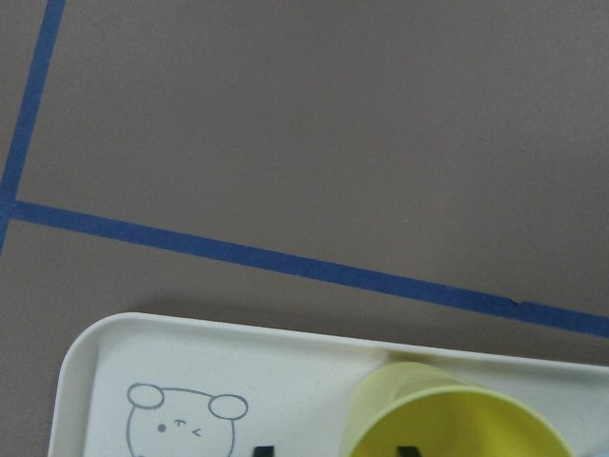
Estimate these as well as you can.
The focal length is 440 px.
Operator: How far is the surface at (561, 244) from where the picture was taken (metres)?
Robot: 0.218 metres or so.
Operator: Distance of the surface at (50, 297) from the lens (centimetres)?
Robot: Estimated at 22.5 centimetres.
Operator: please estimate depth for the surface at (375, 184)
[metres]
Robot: 0.225 metres from the camera.
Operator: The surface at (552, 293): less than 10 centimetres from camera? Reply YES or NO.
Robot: NO.
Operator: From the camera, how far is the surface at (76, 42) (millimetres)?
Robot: Looks like 238 millimetres.
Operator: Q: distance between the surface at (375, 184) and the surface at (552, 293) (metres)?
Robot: Estimated: 0.102 metres.
